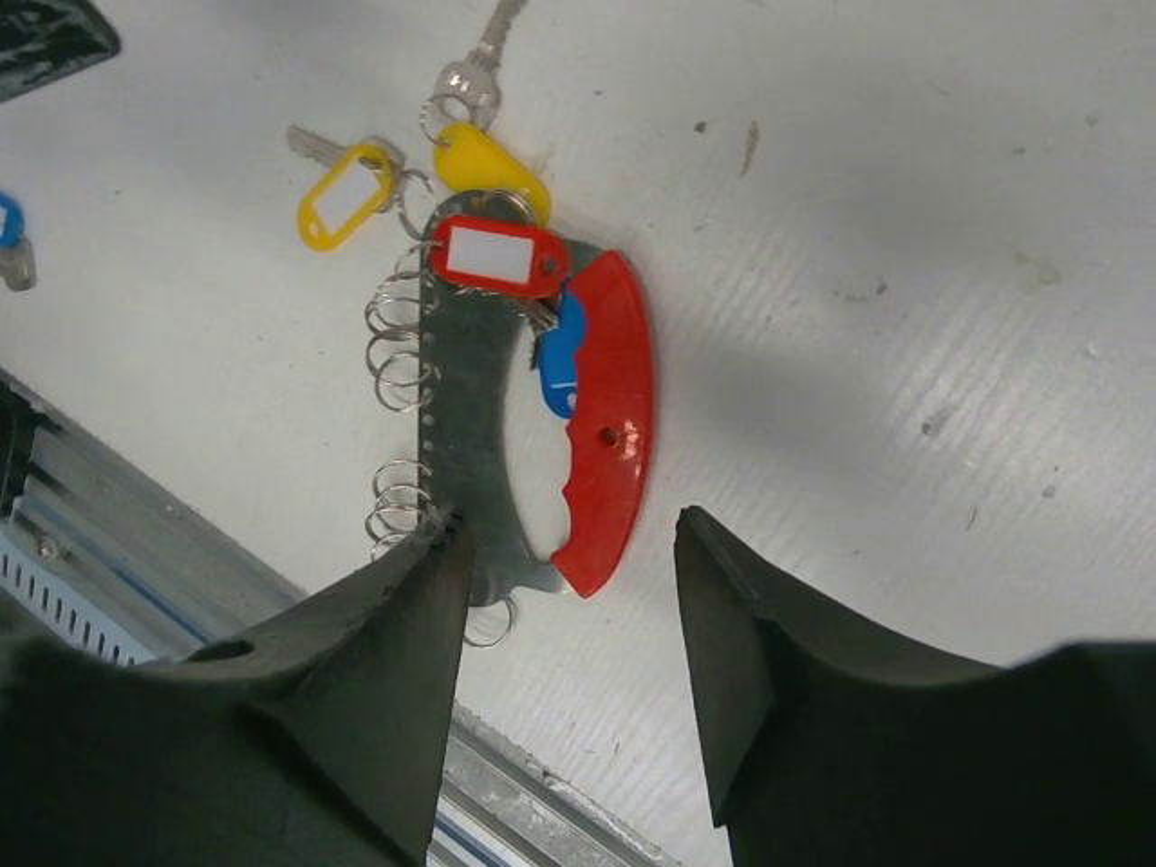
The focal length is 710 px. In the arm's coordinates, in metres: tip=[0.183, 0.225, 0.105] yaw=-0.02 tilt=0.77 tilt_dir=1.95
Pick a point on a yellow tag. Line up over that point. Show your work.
Yellow tag: at (354, 188)
Where the gripper would land: (673, 445)
Offset right in the image ≈ -0.122 m
Offset up in the image ≈ 0.088 m
Image right, in the arm's axes = (cos(yaw), sin(yaw)) = (cos(-0.02), sin(-0.02)) = (1.000, -0.020)
Image up, in the arm's axes = (-sin(yaw), cos(yaw)) = (0.020, 1.000)
Move = offset right × image right + offset up × image up = -0.122 × (1.000, -0.020) + 0.088 × (0.020, 1.000) = (-0.120, 0.090) m
New position = tip + move = (0.183, 0.225) + (-0.120, 0.090) = (0.063, 0.315) m
Distance to move = √((-0.120)² + 0.090²) = 0.150 m
Lined up before the move (within 0.02 m)? 0.150 ≥ 0.02, so no
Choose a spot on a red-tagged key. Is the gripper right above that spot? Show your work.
Red-tagged key: at (512, 261)
Where the gripper would land: (673, 445)
Offset right in the image ≈ -0.052 m
Offset up in the image ≈ 0.060 m
Image right, in the arm's axes = (cos(yaw), sin(yaw)) = (cos(-0.02), sin(-0.02)) = (1.000, -0.020)
Image up, in the arm's axes = (-sin(yaw), cos(yaw)) = (0.020, 1.000)
Move = offset right × image right + offset up × image up = -0.052 × (1.000, -0.020) + 0.060 × (0.020, 1.000) = (-0.051, 0.061) m
New position = tip + move = (0.183, 0.225) + (-0.051, 0.061) = (0.132, 0.286) m
Distance to move = √((-0.051)² + 0.061²) = 0.080 m
Lined up (within 0.02 m)? 0.080 ≥ 0.02, so no
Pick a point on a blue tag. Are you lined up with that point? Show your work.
Blue tag: at (560, 344)
Where the gripper would land: (673, 445)
Offset right in the image ≈ -0.039 m
Offset up in the image ≈ 0.033 m
Image right, in the arm's axes = (cos(yaw), sin(yaw)) = (cos(-0.02), sin(-0.02)) = (1.000, -0.020)
Image up, in the arm's axes = (-sin(yaw), cos(yaw)) = (0.020, 1.000)
Move = offset right × image right + offset up × image up = -0.039 × (1.000, -0.020) + 0.033 × (0.020, 1.000) = (-0.038, 0.034) m
New position = tip + move = (0.183, 0.225) + (-0.038, 0.034) = (0.145, 0.259) m
Distance to move = √((-0.038)² + 0.034²) = 0.051 m
Lined up (within 0.02 m)? 0.051 ≥ 0.02, so no
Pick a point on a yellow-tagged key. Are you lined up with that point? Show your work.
Yellow-tagged key: at (472, 161)
Where the gripper would land: (673, 445)
Offset right in the image ≈ -0.070 m
Offset up in the image ≈ 0.094 m
Image right, in the arm's axes = (cos(yaw), sin(yaw)) = (cos(-0.02), sin(-0.02)) = (1.000, -0.020)
Image up, in the arm's axes = (-sin(yaw), cos(yaw)) = (0.020, 1.000)
Move = offset right × image right + offset up × image up = -0.070 × (1.000, -0.020) + 0.094 × (0.020, 1.000) = (-0.068, 0.095) m
New position = tip + move = (0.183, 0.225) + (-0.068, 0.095) = (0.115, 0.320) m
Distance to move = √((-0.068)² + 0.095²) = 0.117 m
Lined up (within 0.02 m)? 0.117 ≥ 0.02, so no
